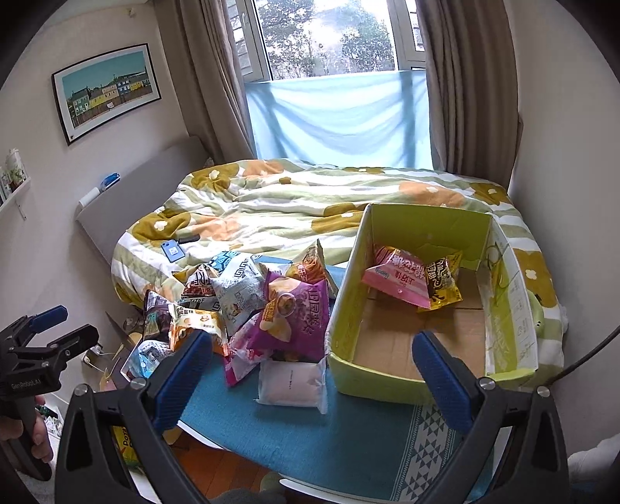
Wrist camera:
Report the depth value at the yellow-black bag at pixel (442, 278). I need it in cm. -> About 34.0 cm from the camera.
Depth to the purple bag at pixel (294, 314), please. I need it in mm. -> Roughly 326 mm.
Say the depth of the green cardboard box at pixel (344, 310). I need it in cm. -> 27.8 cm, roughly.
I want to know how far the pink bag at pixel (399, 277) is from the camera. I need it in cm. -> Roughly 35.0 cm from the viewpoint.
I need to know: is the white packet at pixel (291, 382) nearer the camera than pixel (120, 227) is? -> Yes
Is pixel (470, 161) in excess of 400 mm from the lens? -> Yes
